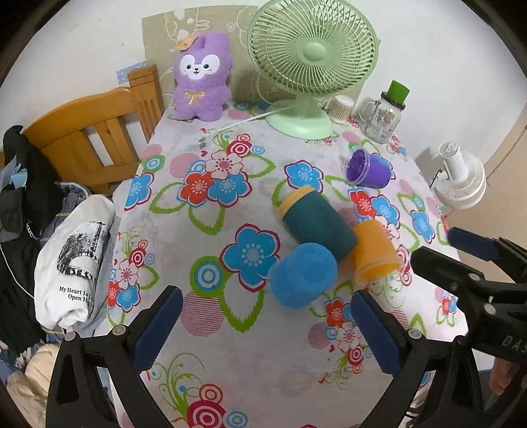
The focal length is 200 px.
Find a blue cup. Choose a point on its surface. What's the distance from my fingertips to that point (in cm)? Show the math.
Where the fingertips would meet: at (264, 282), depth ~ 13.1 cm
Blue cup: at (301, 275), depth ~ 19.0 cm
Forward = object depth - fingertip depth = 19.0 - 13.1 = 5.9 cm
Right of the fingertips ~ 3.6 cm
Down from the fingertips ~ 0.9 cm
Total distance = sqrt(forward**2 + right**2 + down**2) = sqrt(5.9**2 + 3.6**2 + 0.9**2) = 7.0 cm
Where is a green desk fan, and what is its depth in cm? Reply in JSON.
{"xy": [309, 62], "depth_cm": 23.1}
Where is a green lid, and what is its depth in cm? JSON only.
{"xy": [398, 92], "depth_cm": 33.0}
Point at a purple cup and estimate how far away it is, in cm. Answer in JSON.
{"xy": [367, 168], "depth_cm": 31.2}
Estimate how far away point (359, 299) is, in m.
0.096
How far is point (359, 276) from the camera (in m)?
0.263
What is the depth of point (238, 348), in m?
0.217
